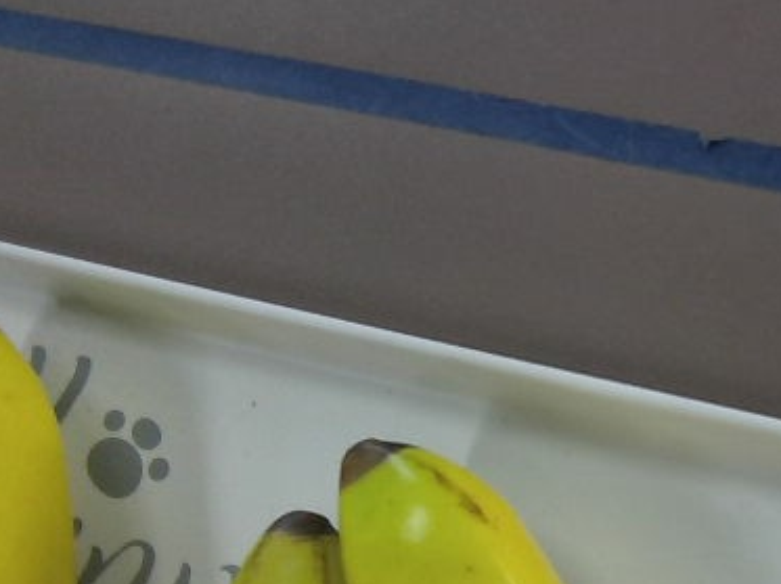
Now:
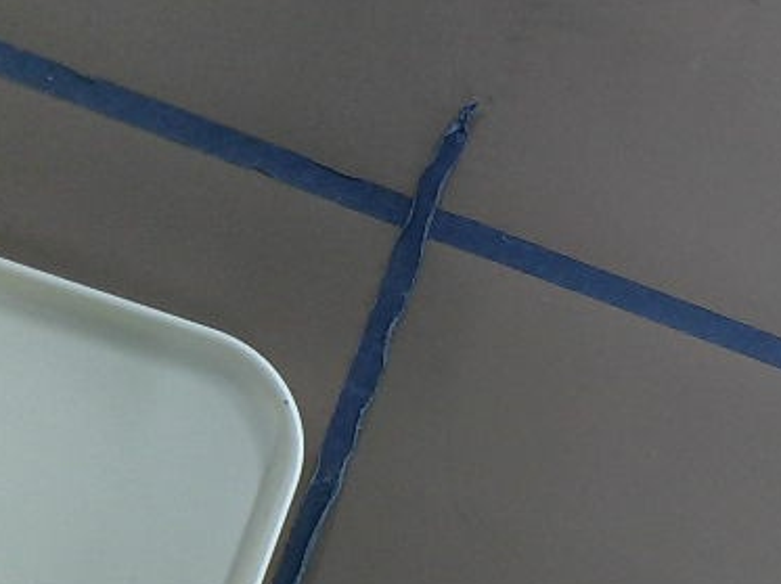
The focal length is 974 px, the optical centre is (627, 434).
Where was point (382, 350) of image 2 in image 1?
out of view
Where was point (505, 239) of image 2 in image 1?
out of view
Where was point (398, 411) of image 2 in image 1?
out of view
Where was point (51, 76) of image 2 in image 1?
out of view
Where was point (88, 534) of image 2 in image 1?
out of view
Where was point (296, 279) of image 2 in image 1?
out of view
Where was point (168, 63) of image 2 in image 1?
out of view
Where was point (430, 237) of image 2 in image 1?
out of view
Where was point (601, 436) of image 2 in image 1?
out of view
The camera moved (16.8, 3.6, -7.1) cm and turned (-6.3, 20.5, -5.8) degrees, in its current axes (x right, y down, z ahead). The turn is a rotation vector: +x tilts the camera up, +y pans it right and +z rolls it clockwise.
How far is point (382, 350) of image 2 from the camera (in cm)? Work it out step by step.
Match in image 1: out of view, so can't triangulate
Estimated depth ~ 29.5 cm
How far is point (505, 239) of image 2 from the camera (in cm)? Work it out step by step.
Match in image 1: out of view, so can't triangulate
Estimated depth ~ 30.5 cm
